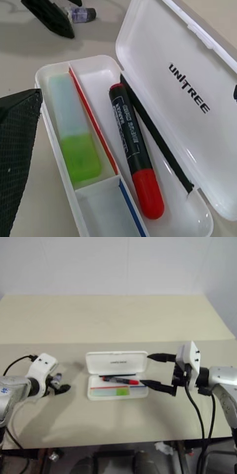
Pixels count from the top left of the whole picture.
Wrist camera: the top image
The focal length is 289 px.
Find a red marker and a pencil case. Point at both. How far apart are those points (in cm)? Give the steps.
Red marker: at (137, 150), depth: about 23.7 cm
Pencil case: at (179, 92), depth: about 24.9 cm
Gap in the image plane: about 6.0 cm
Depth gap = 24.9 - 23.7 = 1.2 cm
Straight-line distance = sqrt(gap in the image plane^2 + depth gap^2) = sqrt(6.0^2 + 1.2^2) = 6.1 cm
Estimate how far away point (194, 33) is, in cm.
22.9
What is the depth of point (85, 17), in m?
0.38
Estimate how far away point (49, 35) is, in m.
0.36
